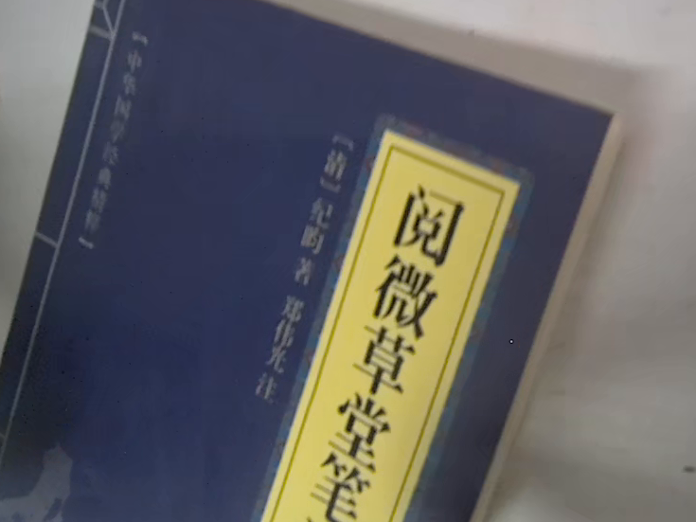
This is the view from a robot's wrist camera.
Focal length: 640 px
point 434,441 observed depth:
125 mm
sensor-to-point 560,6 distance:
113 mm
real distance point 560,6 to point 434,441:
81 mm
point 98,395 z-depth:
168 mm
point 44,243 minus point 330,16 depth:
40 mm
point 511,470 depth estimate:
118 mm
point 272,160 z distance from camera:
143 mm
